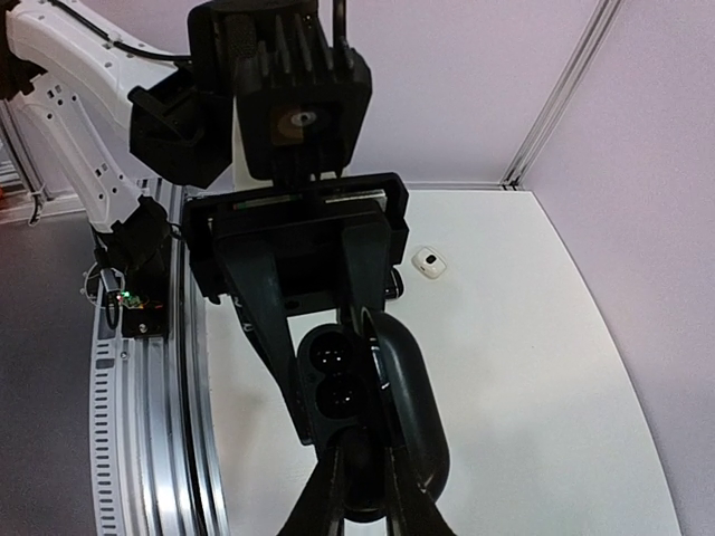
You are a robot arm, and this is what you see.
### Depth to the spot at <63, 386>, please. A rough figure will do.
39 cm

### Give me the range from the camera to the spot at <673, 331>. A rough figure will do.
48 cm

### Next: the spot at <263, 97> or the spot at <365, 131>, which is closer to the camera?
The spot at <263, 97>

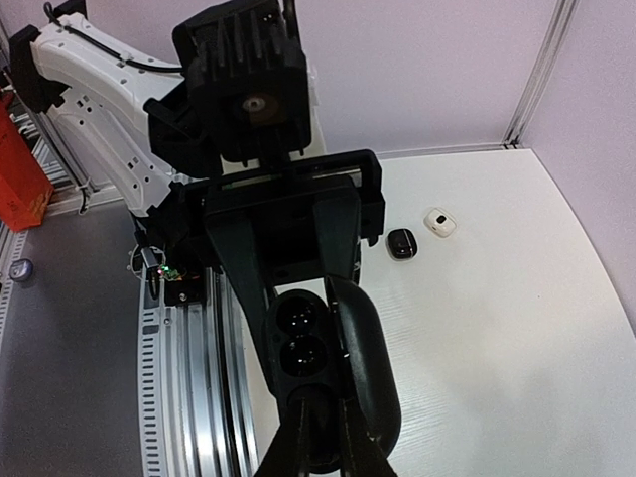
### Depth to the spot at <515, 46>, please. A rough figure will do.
55 cm

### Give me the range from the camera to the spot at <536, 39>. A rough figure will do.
54 cm

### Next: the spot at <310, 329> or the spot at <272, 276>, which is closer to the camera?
The spot at <310, 329>

